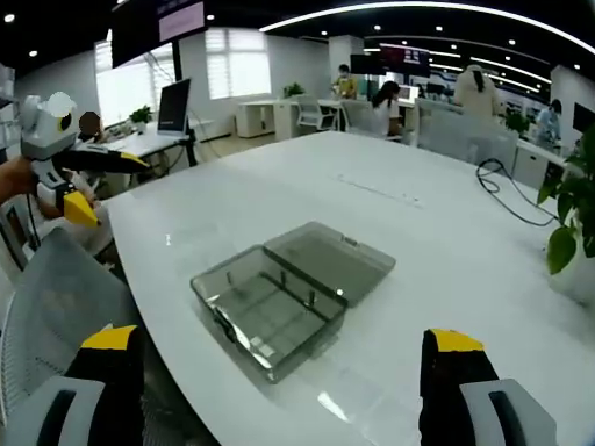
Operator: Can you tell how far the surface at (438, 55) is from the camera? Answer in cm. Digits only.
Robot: 429.6
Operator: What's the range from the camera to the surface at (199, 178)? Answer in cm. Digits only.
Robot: 74.2
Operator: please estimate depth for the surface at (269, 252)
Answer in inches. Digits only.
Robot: 13.5
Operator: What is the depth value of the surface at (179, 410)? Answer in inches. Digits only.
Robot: 7.6
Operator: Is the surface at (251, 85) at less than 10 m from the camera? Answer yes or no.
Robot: Yes
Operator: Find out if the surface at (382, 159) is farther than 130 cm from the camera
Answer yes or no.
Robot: No
